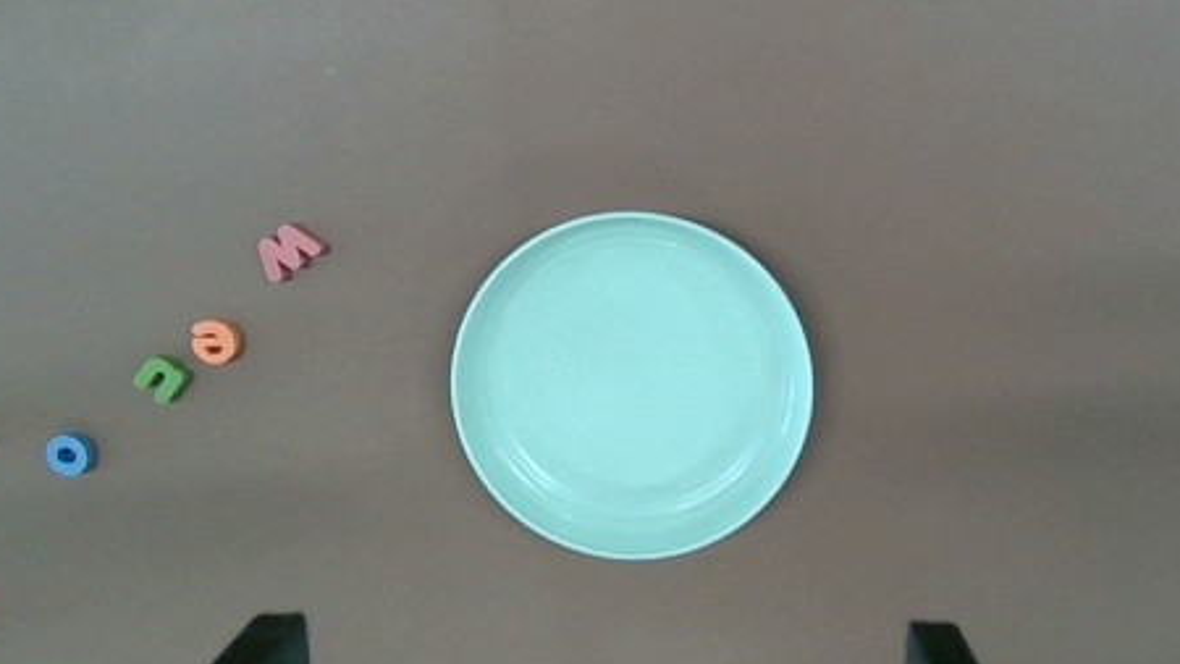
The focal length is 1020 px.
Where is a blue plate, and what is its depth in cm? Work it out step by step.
Pixel: (633, 381)
Edges: (452, 385), (811, 385)
Size in pixels = 811 - 452 = 359 px
Physical size: about 19.7 cm
Distance = focal length * physical size / size in pixels = 1020 * 19.7 / 359 = 56.0 cm
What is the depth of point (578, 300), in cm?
56.6
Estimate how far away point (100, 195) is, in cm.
56.9
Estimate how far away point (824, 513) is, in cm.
58.9
